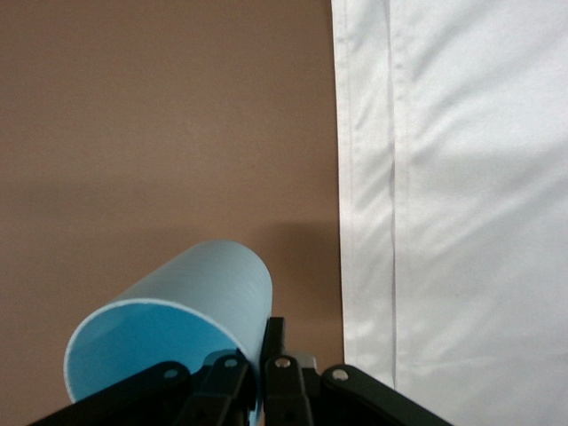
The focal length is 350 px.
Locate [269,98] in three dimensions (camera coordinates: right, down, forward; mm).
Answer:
(-14, -92, 268)

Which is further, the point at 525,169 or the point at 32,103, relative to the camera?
the point at 32,103

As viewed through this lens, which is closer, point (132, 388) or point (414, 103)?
point (132, 388)

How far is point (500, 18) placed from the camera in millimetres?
242

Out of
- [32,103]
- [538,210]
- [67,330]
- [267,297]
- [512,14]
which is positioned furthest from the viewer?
[67,330]

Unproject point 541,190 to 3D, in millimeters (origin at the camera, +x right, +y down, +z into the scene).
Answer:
(194, -20, 259)

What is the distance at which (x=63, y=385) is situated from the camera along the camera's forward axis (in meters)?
0.331

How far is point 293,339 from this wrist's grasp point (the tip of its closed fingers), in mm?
145

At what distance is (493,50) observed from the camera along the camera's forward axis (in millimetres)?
246

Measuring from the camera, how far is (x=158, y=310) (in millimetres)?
180

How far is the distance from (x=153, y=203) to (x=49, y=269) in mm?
122

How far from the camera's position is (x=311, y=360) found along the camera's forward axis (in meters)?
0.130

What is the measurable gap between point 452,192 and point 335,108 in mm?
111

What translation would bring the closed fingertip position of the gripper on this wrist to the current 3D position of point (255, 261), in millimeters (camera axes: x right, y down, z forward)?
(-6, -40, 12)

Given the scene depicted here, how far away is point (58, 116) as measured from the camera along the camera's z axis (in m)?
0.287

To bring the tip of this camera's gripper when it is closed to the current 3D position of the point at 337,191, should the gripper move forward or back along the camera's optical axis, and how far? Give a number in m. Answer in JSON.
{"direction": "forward", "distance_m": 0.111}

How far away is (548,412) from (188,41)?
423 millimetres

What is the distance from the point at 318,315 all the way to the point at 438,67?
0.712 ft

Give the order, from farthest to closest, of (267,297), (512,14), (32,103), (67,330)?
1. (67,330)
2. (32,103)
3. (512,14)
4. (267,297)

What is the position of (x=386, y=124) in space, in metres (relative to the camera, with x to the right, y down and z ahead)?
(0.076, -0.071, 0.263)

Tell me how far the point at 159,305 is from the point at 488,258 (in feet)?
0.806

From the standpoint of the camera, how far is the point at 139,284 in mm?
129

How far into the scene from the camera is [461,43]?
0.811 ft

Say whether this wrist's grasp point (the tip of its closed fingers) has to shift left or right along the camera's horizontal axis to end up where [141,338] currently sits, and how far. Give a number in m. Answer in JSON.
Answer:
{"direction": "left", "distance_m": 0.060}

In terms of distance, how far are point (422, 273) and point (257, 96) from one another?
194mm

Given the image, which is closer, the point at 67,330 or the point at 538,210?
the point at 538,210

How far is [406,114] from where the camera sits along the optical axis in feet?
0.849
